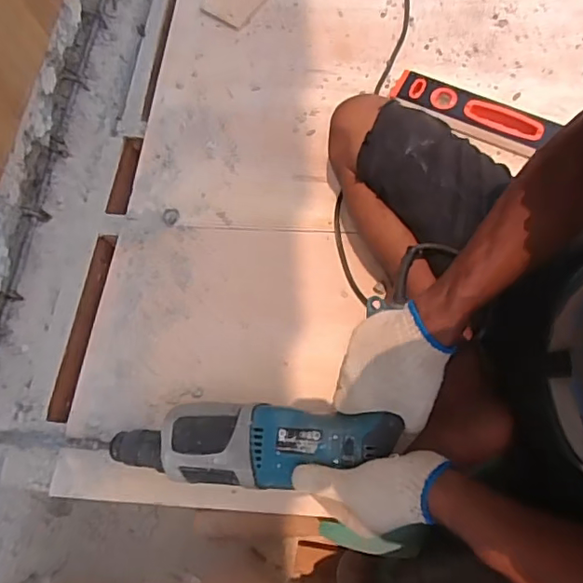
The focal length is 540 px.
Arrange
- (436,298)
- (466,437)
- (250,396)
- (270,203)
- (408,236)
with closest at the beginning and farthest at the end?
(436,298) → (466,437) → (408,236) → (250,396) → (270,203)

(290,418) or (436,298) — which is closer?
(436,298)

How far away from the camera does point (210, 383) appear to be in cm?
73.5

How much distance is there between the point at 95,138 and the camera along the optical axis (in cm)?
89.1

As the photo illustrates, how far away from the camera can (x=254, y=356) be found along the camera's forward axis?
0.74m

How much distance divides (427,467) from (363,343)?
134mm

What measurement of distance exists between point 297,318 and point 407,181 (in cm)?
23.9

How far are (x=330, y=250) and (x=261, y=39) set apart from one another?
1.307ft

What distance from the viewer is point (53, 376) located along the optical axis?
2.545ft

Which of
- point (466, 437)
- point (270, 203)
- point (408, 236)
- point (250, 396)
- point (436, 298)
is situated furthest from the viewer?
point (270, 203)

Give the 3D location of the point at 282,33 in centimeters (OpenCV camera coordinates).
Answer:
(-1.2, -43.5, 88.9)

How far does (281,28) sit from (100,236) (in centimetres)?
45.1

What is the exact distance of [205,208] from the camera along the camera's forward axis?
822 mm

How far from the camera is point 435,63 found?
0.83 meters

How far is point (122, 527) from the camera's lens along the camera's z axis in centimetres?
90.3

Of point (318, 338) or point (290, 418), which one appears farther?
point (318, 338)

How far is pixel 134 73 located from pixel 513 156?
635 mm

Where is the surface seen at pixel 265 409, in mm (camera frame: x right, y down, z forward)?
(-24, 127, 603)

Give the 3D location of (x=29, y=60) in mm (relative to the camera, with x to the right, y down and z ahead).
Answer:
(-329, -297, 718)

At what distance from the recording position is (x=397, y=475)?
0.52m

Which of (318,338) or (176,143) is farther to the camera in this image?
(176,143)

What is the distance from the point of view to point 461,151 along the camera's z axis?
25.71 inches

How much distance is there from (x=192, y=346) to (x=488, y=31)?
0.70 meters
